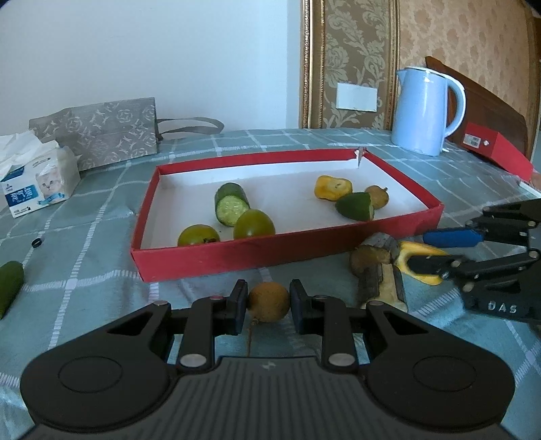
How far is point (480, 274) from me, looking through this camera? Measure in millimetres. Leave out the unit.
119
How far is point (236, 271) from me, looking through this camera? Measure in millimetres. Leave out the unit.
200
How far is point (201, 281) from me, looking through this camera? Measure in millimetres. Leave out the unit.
191
